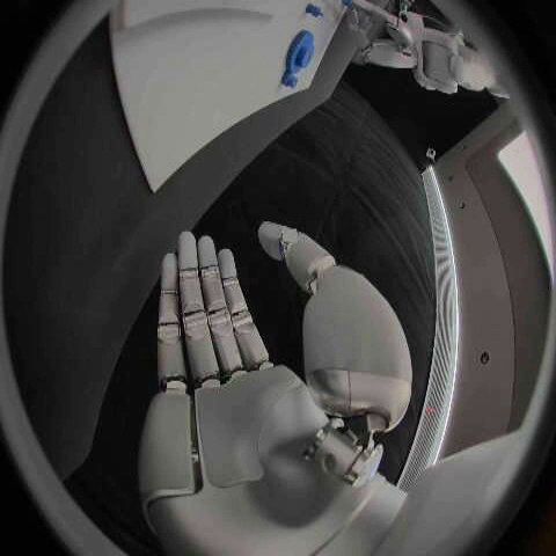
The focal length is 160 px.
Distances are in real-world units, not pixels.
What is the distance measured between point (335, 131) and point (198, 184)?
51.96 inches

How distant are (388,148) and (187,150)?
2.224 m

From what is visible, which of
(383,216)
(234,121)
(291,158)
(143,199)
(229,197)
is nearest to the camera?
(143,199)

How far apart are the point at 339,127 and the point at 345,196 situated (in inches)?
27.12

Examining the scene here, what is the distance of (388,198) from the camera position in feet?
3.411

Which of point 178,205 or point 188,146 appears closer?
point 188,146

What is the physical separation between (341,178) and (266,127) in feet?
2.622

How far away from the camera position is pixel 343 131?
3.425 ft

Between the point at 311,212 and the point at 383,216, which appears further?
the point at 383,216

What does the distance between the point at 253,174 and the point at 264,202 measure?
0.138 metres

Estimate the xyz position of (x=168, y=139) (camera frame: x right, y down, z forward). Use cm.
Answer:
(-9.2, -9.6, 9.6)

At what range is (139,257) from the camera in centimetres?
15.2

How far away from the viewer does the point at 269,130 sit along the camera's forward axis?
0.276 metres

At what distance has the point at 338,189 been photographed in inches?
32.99

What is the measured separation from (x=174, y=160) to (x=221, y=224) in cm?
46.1

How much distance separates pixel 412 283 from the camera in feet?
3.079

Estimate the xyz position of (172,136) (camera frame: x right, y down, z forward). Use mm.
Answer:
(-90, -99, 96)

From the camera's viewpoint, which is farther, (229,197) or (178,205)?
(229,197)

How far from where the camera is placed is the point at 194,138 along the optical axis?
0.121 metres

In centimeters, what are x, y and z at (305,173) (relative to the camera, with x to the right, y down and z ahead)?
(17.2, -46.2, 77.7)

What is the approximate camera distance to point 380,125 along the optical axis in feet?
4.772

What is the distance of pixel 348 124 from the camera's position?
1.113 m

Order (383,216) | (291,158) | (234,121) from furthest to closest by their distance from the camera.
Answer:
(383,216) → (291,158) → (234,121)
